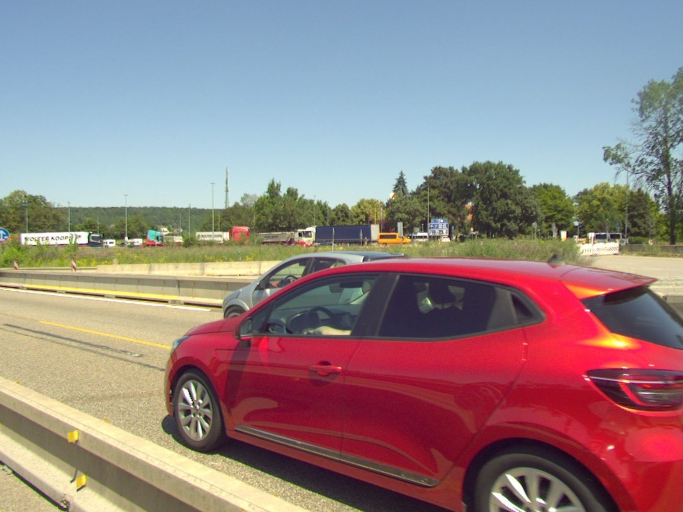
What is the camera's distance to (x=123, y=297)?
16.7 m

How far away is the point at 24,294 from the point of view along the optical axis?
20855 millimetres

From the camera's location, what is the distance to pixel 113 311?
44.4 feet

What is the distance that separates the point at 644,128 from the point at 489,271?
5959cm

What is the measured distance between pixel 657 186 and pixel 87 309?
55548mm

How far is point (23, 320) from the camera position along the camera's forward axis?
40.8 feet

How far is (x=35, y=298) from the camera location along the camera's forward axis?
18967 mm

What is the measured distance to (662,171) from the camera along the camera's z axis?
53.1 meters

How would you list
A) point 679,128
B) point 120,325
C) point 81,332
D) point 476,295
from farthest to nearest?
point 679,128
point 120,325
point 81,332
point 476,295

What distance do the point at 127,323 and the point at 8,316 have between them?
4574 mm

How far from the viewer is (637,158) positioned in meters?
57.5

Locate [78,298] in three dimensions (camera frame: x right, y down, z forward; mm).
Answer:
(-9127, 1439, 18001)

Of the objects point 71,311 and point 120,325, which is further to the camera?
point 71,311

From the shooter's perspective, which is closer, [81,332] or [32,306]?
[81,332]

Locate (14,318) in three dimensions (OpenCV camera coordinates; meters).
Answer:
(-8.08, 1.49, 12.81)

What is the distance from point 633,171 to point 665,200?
7.55 m

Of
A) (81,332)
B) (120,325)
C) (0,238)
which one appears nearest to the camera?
(81,332)

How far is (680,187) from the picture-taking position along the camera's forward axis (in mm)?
50916

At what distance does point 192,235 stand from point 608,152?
184 ft

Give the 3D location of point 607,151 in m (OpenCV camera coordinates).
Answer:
(30.60, -11.74, 60.18)

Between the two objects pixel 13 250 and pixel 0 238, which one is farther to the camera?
pixel 13 250

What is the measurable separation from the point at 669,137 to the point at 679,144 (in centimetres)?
119

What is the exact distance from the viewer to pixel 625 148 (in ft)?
194
